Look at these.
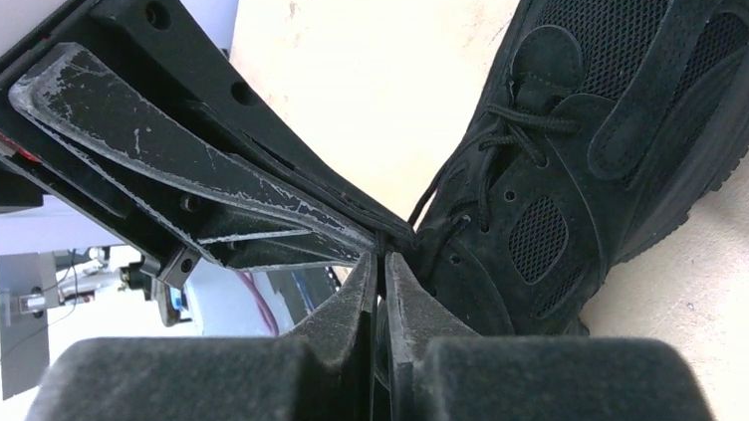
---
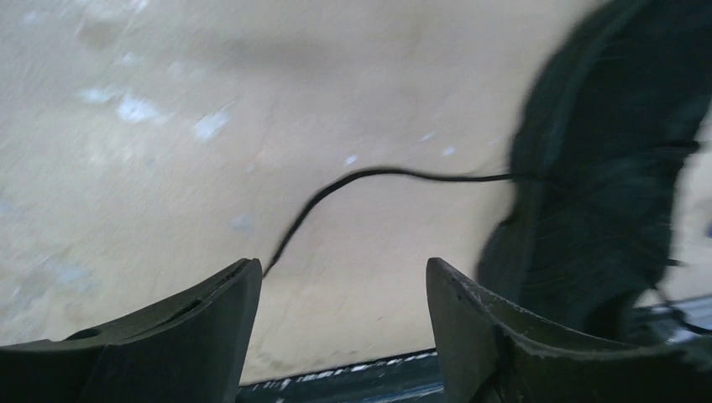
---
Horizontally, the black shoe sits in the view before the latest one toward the right.
